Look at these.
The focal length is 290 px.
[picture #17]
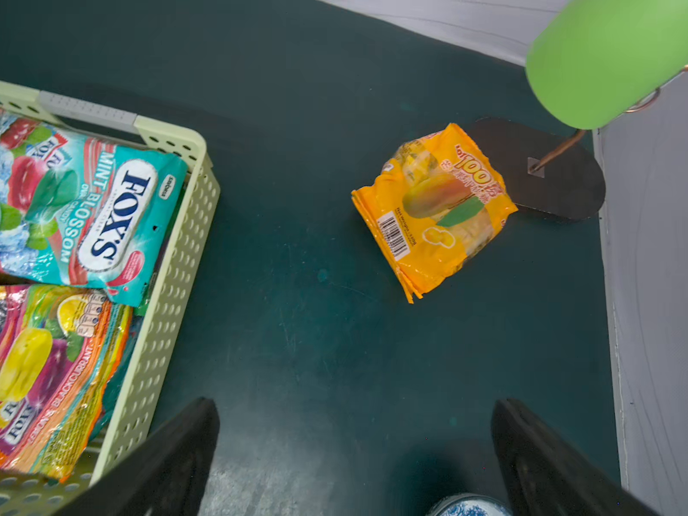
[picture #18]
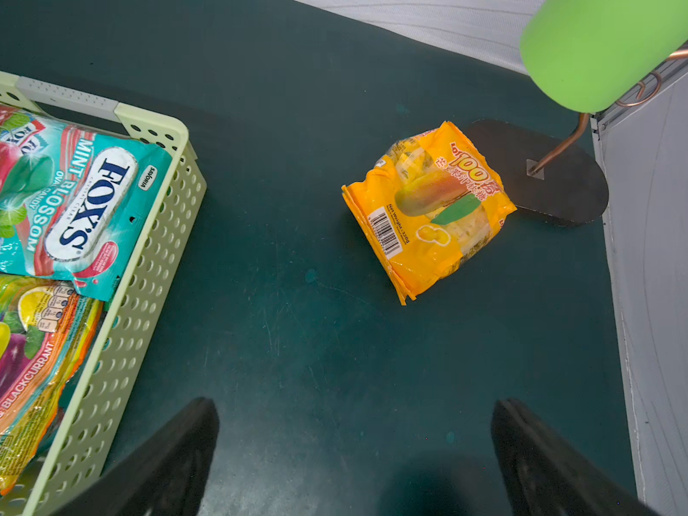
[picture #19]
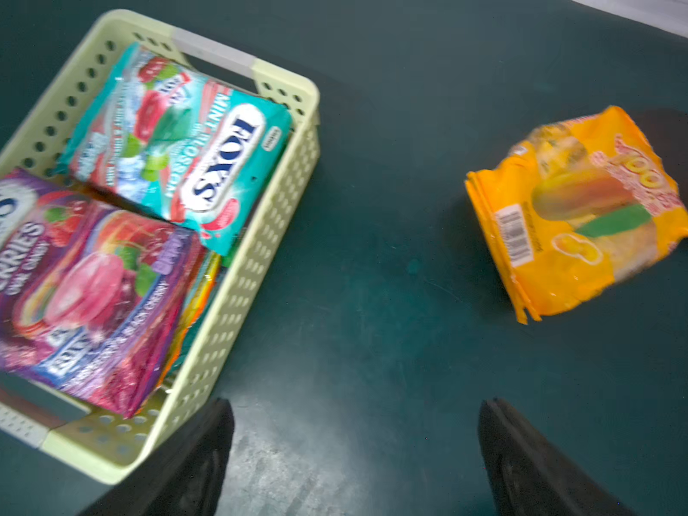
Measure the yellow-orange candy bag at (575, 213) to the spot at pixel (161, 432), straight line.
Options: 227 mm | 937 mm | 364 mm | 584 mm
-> 364 mm
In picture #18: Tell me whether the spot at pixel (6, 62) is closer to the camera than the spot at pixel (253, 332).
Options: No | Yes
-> No
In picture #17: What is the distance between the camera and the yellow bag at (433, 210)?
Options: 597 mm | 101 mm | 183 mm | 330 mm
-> 330 mm
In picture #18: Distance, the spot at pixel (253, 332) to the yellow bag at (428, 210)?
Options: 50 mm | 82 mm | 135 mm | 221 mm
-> 221 mm
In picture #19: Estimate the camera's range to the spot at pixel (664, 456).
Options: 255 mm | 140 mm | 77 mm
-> 255 mm
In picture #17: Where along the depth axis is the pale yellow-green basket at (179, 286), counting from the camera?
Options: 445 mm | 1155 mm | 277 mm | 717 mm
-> 277 mm
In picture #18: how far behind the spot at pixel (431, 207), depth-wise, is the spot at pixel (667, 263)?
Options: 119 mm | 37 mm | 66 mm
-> 66 mm
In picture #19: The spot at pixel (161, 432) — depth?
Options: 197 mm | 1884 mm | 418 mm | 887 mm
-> 197 mm
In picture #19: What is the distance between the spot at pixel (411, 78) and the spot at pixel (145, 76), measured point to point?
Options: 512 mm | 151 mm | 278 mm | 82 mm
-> 278 mm
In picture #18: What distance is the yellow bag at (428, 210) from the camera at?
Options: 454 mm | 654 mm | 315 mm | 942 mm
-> 315 mm
